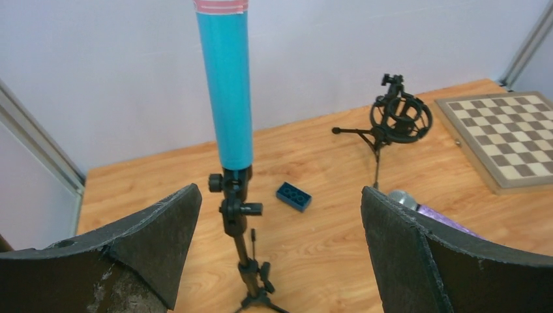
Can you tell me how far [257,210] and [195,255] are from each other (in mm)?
305

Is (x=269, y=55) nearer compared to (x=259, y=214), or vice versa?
(x=259, y=214)

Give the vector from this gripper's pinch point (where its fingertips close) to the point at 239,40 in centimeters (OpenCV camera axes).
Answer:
(-2.8, -10.0, 4.5)

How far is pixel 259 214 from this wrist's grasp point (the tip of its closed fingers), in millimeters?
103

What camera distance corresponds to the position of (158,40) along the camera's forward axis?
0.48 meters

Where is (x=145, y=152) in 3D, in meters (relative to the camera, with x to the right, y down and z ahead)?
(-0.313, -0.014, 0.647)

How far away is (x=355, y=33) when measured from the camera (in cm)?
59.3

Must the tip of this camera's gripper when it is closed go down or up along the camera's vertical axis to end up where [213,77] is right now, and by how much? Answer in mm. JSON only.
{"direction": "up", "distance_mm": 78}

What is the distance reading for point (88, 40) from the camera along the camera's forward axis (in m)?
0.45

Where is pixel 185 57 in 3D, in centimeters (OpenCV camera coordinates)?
(-17.8, -18.9, 52.1)

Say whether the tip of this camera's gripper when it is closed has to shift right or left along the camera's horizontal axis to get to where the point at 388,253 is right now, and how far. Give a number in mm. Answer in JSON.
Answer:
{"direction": "right", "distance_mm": 44}

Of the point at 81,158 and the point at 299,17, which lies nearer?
the point at 299,17

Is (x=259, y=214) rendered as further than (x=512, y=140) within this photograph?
No

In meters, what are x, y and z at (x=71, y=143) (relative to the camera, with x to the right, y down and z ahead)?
(-0.432, -0.033, 0.574)

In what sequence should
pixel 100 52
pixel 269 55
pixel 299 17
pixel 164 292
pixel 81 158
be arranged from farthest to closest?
pixel 81 158
pixel 269 55
pixel 299 17
pixel 100 52
pixel 164 292

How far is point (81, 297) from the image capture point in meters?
0.06

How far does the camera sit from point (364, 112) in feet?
2.42

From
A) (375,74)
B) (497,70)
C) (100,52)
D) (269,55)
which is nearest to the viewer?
(100,52)

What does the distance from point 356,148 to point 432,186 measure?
17.7 centimetres

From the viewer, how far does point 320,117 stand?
729 millimetres

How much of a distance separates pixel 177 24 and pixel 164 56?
6.4 cm

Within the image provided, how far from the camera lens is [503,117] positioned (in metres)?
0.68

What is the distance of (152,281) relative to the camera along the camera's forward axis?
0.09m

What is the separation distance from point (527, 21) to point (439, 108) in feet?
1.05

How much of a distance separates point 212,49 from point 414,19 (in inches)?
23.11

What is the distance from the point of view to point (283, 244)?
50.1cm

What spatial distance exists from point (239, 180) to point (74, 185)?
1.783ft
